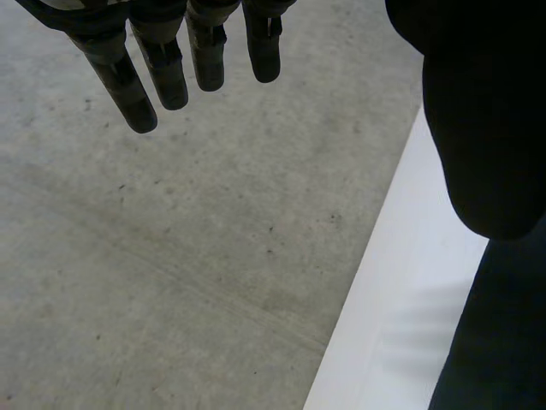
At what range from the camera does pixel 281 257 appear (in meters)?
0.574

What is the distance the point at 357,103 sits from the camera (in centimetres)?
71.5

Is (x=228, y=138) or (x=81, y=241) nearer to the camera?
(x=81, y=241)

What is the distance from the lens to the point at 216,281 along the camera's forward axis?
54.3 cm

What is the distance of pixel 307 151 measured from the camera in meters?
0.655

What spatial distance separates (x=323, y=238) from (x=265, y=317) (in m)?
0.170

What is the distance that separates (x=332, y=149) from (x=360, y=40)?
0.308 m

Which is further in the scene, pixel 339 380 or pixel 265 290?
pixel 265 290

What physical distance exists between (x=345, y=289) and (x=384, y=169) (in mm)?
258

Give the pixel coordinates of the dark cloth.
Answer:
[500, 342]

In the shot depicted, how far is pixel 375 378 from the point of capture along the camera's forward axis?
1.118 ft

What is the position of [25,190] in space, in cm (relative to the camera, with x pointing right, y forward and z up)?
(-40.1, 54.0, 2.3)

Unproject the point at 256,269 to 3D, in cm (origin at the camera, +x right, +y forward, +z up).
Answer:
(-2.8, 56.0, -10.7)

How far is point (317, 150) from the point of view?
2.160 ft

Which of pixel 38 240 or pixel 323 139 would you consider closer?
pixel 38 240

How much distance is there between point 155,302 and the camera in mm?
516

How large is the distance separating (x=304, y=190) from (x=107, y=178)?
344 mm

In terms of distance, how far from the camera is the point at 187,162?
60.4 centimetres
